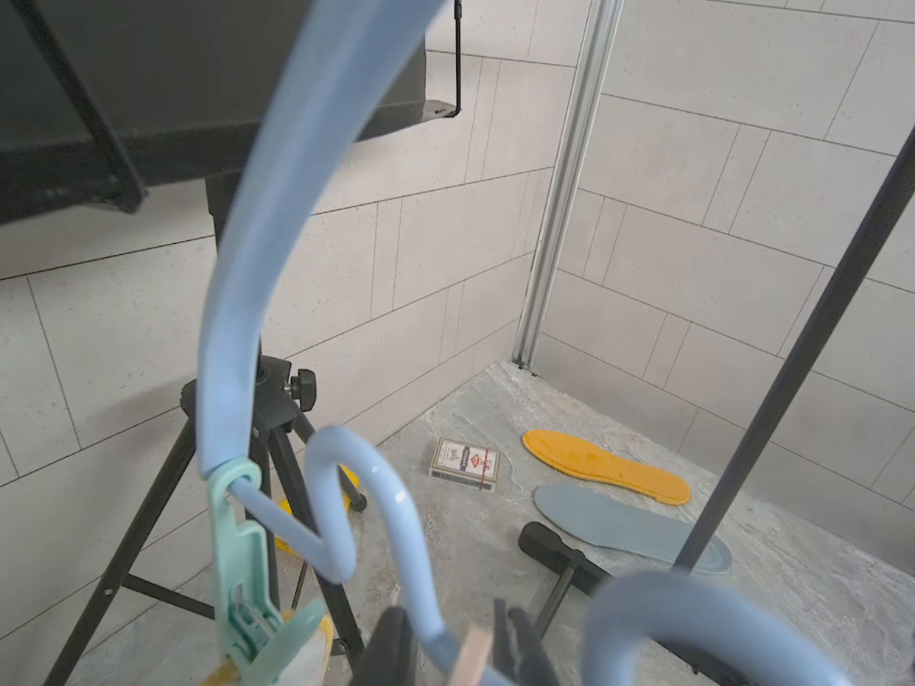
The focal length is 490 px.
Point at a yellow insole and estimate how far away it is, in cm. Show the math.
Location: (561, 450)
Edges: (523, 439), (690, 495)
Size in the image = √((690 − 523)² + (495 − 439)²) = 176 px
Real size ≈ 24.5 cm
Depth = focal length × real size / size in the image = 490 × 24.5 / 176 = 68.2 cm
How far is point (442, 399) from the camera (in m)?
0.803
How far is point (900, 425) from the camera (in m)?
0.667
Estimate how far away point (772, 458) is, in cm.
78.0
